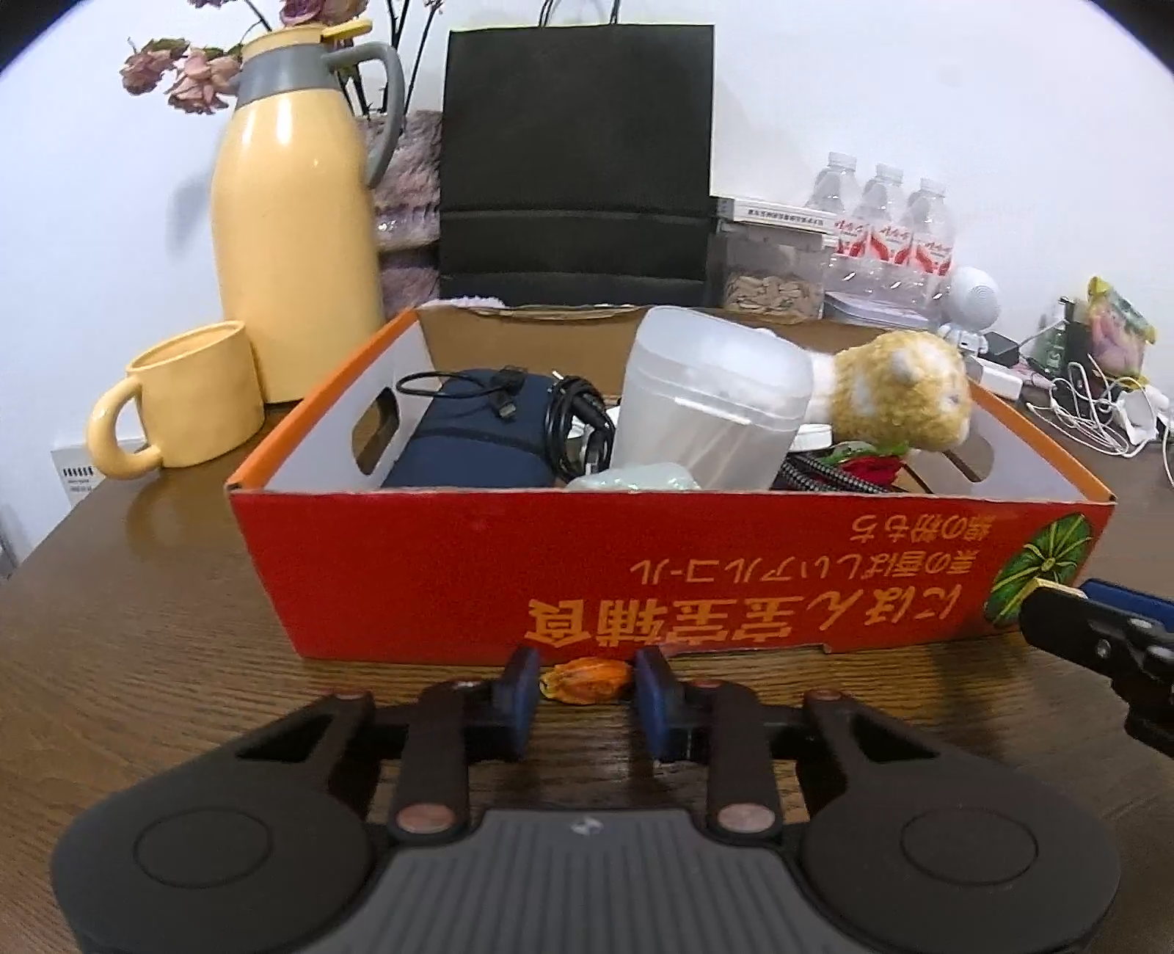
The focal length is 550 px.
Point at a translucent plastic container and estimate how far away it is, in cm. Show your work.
Position in the image: (715, 398)
Opposite edges: (624, 381), (799, 424)
Span in pixels = sqrt((799 - 624)^2 + (424 - 381)^2) = 180 px
Physical span: about 6.2 cm
Distance from the camera = focal length * physical span / span in pixels = 550 * 6.2 / 180 = 18.9 cm
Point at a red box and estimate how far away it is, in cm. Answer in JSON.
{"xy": [365, 571], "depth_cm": 14.6}
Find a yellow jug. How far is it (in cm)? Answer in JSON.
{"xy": [295, 173], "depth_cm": 28.0}
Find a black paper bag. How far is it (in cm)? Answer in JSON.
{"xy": [577, 133], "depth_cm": 39.4}
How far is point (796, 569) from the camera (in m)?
0.150
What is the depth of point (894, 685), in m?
0.166
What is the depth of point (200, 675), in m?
0.162
